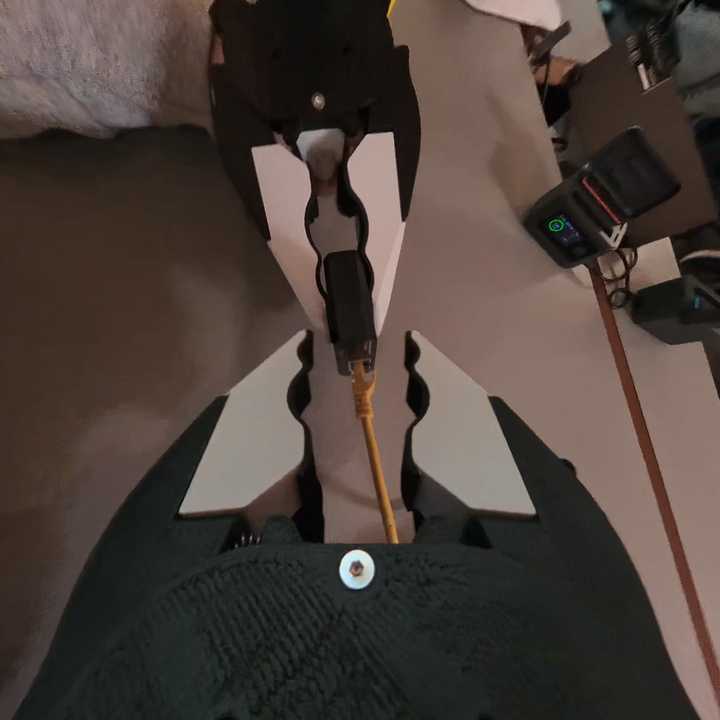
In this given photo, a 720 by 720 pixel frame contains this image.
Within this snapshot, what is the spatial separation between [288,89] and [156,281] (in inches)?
5.45

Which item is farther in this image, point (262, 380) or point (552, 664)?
point (262, 380)

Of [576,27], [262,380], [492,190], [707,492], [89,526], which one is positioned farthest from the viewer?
[576,27]

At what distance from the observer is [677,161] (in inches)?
13.78

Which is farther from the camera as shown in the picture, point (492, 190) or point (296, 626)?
point (492, 190)

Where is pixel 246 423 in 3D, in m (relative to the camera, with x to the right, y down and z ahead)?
(-0.032, 0.018, 0.084)

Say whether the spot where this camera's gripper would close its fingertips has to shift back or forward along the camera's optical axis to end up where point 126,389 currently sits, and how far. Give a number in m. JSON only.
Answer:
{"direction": "forward", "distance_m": 0.030}

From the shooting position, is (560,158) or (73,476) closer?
(73,476)

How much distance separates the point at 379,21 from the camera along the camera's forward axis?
128 millimetres

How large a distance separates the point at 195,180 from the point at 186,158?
1.8 centimetres

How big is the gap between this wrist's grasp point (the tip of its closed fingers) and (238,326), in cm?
10.2

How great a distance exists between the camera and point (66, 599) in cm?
16.0

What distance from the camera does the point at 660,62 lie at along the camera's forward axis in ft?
1.163

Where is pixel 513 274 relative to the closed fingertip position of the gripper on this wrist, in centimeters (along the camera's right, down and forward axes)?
(15.5, -7.2, 15.1)

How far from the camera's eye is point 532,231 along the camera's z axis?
12.30 inches

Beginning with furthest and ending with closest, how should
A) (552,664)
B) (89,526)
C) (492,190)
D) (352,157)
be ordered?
(492,190) → (89,526) → (352,157) → (552,664)

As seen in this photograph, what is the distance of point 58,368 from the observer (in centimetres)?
17.4

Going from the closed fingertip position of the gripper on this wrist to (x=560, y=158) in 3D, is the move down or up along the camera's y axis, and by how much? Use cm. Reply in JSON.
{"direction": "up", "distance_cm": 25.0}

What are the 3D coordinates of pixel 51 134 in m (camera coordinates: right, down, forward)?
(-0.195, -0.142, 0.191)

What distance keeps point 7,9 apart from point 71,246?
10.1 cm

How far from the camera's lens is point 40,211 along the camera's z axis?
0.598ft

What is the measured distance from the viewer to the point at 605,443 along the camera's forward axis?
311 mm

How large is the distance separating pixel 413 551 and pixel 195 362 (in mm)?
190

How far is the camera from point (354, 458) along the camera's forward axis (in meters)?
0.223

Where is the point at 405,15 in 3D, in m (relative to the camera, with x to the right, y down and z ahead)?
(0.046, -0.348, 0.306)

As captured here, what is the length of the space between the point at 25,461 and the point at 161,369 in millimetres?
79
